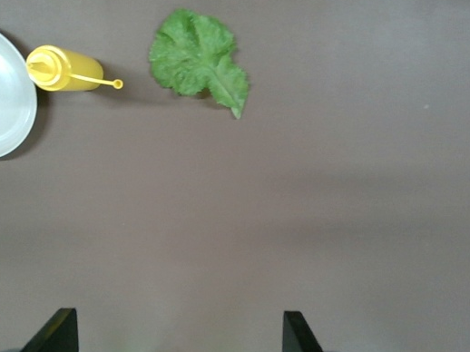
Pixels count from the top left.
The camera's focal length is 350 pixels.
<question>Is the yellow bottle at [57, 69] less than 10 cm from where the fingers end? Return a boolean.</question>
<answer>false</answer>
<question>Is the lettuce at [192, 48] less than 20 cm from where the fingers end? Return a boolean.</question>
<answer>false</answer>
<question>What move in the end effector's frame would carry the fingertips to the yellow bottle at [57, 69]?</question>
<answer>14.6 cm left, 16.5 cm up, 23.2 cm forward</answer>
